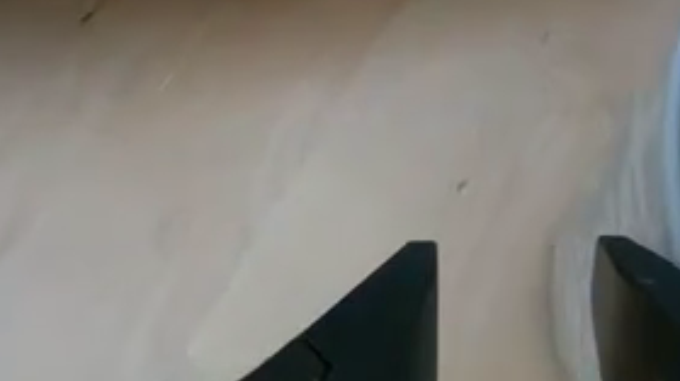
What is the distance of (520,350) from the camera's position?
17.5cm

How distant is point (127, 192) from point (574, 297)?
0.104 meters

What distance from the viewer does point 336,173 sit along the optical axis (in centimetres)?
18.7

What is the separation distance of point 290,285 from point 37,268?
5.4cm

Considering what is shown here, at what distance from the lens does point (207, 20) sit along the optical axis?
0.199m

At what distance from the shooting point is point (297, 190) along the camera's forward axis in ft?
0.608

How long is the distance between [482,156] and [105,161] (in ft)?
0.287

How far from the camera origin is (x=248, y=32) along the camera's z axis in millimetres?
198

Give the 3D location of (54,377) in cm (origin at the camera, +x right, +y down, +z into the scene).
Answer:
(-5.8, 3.8, 17.0)

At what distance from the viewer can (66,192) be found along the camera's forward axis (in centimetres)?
18.3

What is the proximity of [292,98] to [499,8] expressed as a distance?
2.34 inches

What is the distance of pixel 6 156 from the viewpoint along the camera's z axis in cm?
18.6

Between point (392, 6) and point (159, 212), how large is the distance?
7.7 centimetres

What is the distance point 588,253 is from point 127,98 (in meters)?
0.114

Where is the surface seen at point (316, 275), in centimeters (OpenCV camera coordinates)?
(-0.5, 1.9, 17.8)

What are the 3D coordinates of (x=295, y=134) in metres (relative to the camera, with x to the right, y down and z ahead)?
(-0.010, -0.014, 0.190)

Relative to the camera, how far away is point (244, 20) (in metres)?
0.199

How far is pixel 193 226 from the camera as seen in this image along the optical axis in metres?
0.182
